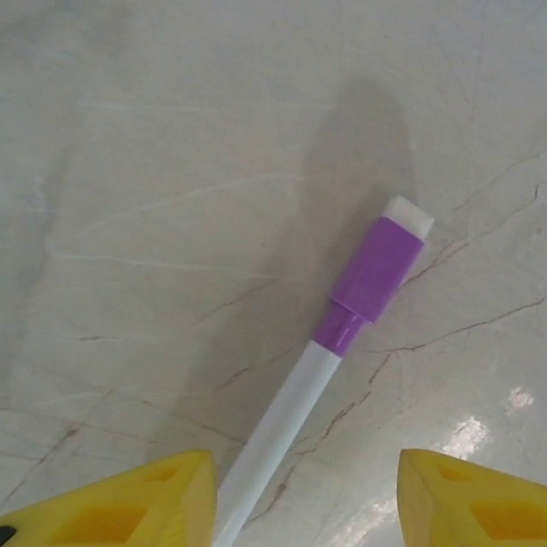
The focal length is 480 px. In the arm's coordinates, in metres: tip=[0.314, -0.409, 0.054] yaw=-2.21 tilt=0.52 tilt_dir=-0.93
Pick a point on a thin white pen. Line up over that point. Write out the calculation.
Thin white pen: pixel (280, 427)
Going straight down, the gripper lands at: (288, 438)
Offset right in the image: about -0.002 m
Offset up in the image: about 0.003 m
Image right, in the arm's axes = (cos(yaw), sin(yaw)) = (cos(-2.21), sin(-2.21)) = (-0.597, -0.803)
Image up, in the arm's axes = (-sin(yaw), cos(yaw)) = (0.803, -0.597)
Move = offset right * image right + offset up * image up = -0.002 * (-0.597, -0.803) + 0.003 * (0.803, -0.597) = (0.004, 0.000) m
Goal = tip + move = (0.314, -0.409) + (0.004, 0.000) = (0.318, -0.409) m
Length of the move = sqrt(0.004^2 + 0.000^2) = 0.004 m
Lined up before moving (within 0.02 m)? 0.004 < 0.02, so yes
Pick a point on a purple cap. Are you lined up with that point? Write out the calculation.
Purple cap: pixel (376, 269)
Going straight down, the gripper lands at: (288, 438)
Offset right in the image: about 0.021 m
Offset up in the image: about 0.043 m
Image right, in the arm's axes = (cos(yaw), sin(yaw)) = (cos(-2.21), sin(-2.21)) = (-0.597, -0.803)
Image up, in the arm's axes = (-sin(yaw), cos(yaw)) = (0.803, -0.597)
Move = offset right * image right + offset up * image up = 0.021 * (-0.597, -0.803) + 0.043 * (0.803, -0.597) = (0.022, -0.043) m
Goal = tip + move = (0.314, -0.409) + (0.022, -0.043) = (0.336, -0.452) m
Length of the move = sqrt(0.022^2 + (-0.043)^2) = 0.048 m
Lined up (within 0.02 m)? 0.048 >= 0.02, so no
